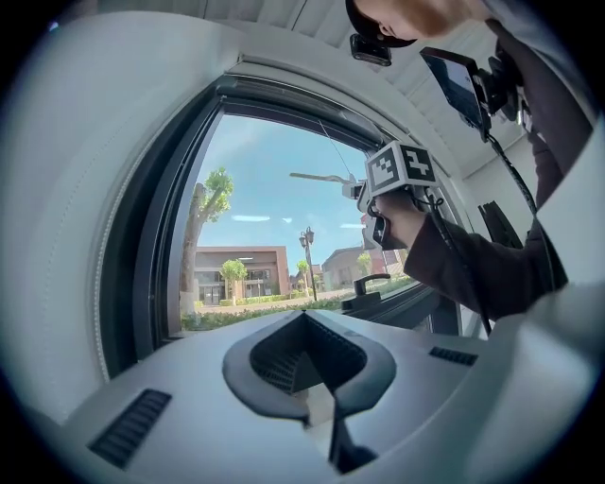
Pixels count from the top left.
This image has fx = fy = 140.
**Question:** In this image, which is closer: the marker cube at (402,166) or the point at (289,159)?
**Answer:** The marker cube at (402,166), it seems.

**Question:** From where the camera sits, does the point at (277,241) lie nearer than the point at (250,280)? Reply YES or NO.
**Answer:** NO

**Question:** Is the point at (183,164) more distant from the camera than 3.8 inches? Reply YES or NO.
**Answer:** YES

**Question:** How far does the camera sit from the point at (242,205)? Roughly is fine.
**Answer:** I'd say 13 inches.

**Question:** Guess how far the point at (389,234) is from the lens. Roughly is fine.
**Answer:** Close to 9 inches.

